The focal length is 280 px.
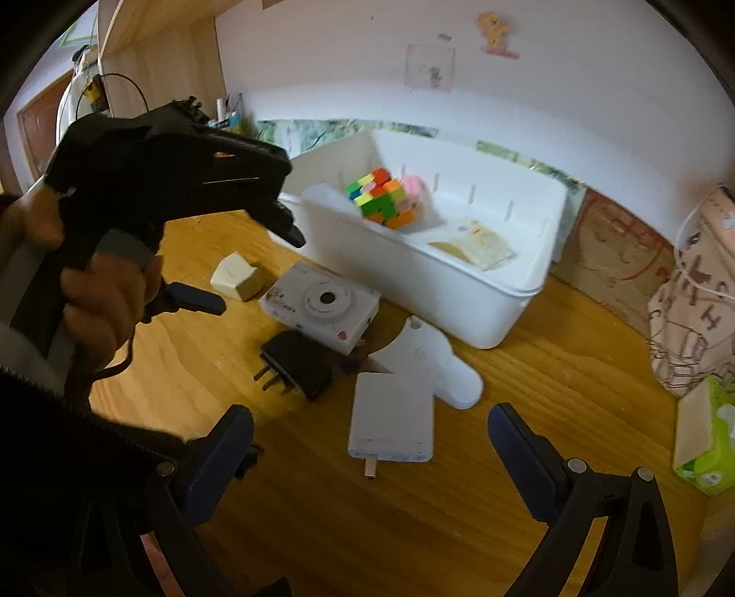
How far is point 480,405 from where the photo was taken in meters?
0.20

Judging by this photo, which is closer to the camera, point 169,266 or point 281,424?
point 281,424

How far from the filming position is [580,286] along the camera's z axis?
0.27 meters

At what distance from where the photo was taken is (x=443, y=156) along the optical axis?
0.34 meters

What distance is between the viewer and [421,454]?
0.519ft

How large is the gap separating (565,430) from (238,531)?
0.27 metres

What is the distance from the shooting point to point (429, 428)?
6.59 inches

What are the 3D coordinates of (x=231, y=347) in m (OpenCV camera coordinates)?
(-0.132, 0.022, 0.243)

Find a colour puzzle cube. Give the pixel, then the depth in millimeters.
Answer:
(381, 205), 287 millimeters

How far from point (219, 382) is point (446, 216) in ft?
1.10

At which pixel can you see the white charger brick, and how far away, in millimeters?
(392, 424), 169 millimeters

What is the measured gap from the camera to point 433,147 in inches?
13.44

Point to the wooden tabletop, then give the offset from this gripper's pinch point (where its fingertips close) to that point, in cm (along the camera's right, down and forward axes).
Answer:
(475, 498), offset (7.0, 8.4, 3.2)

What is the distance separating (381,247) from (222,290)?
0.595ft

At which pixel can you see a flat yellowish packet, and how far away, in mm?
(475, 247), 278 mm

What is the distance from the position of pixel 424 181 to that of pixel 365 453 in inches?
15.23

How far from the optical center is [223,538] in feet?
0.47

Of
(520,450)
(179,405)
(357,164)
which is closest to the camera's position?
(520,450)

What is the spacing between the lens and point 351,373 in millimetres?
225

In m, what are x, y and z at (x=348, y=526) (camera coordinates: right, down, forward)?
(-0.016, 0.135, 0.155)

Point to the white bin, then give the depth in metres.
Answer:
[436,285], 0.204 metres

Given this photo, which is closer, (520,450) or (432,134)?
(520,450)

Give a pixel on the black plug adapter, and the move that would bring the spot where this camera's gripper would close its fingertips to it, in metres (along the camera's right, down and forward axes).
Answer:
[298,367], offset (-0.056, -0.005, 0.073)
